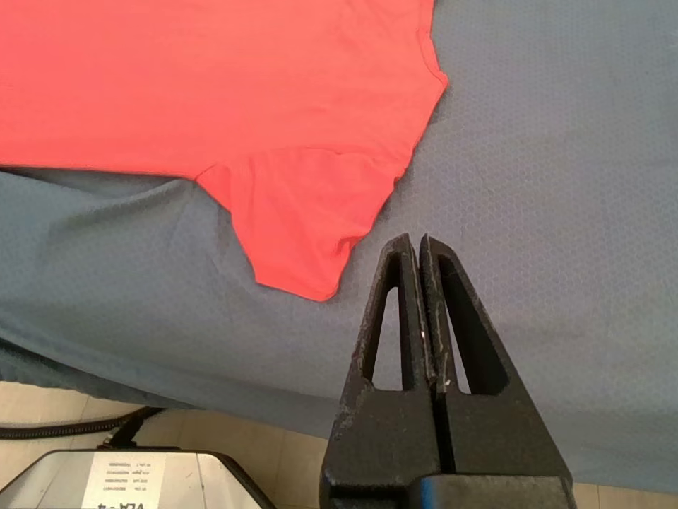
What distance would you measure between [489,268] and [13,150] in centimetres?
43.2

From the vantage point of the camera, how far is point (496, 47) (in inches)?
17.98

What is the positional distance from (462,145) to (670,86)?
0.22 m

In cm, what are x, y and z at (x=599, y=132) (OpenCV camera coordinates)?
(24.5, -11.5, 40.7)

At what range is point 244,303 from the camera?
397mm

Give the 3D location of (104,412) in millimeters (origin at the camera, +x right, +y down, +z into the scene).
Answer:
(-453, 307, 913)

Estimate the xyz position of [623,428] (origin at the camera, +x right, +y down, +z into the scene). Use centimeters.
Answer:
(23.7, 14.5, 35.8)

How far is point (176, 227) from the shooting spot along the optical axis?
41.6cm

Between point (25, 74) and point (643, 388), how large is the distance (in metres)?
0.62

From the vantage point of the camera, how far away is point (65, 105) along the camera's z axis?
1.462 ft

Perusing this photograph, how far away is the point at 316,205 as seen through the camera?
0.39m

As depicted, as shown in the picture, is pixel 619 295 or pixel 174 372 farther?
pixel 174 372

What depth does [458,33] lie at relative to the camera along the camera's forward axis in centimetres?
46.9

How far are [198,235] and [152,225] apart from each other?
1.65 inches

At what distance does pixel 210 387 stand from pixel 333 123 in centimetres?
27.8

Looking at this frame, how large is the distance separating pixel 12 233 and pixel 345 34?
1.194 feet

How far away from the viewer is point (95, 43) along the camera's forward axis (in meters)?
0.47

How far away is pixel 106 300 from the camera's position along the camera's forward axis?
41.3 cm

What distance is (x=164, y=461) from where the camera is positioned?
64.1 centimetres
